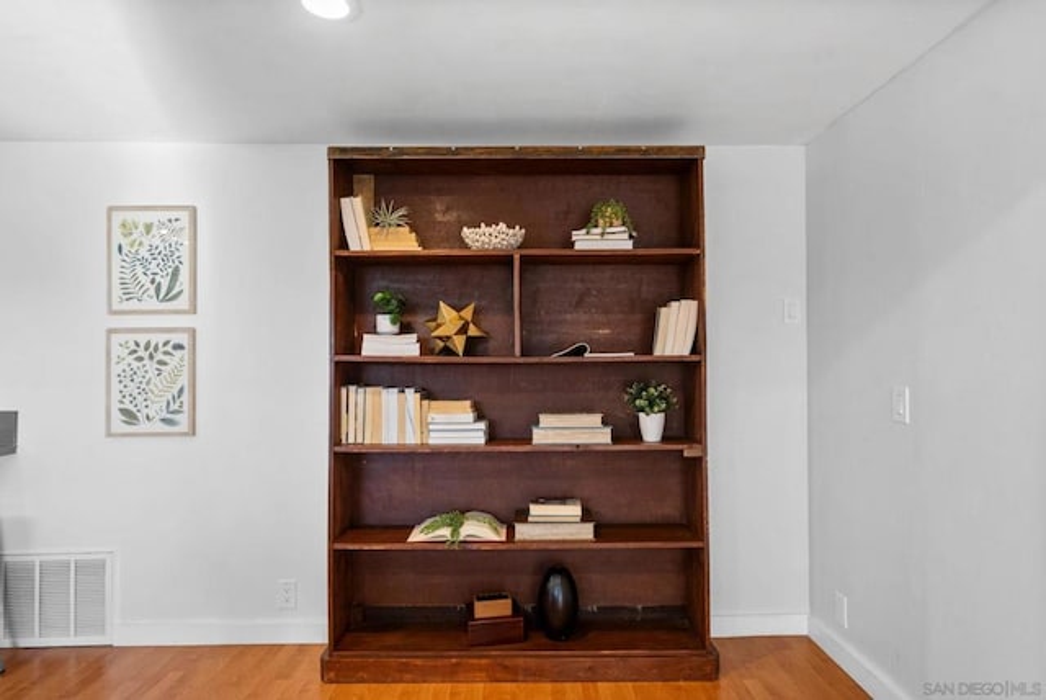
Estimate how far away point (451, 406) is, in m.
3.012
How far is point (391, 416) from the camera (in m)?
3.010
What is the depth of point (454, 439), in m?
2.982
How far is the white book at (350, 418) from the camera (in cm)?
300.6
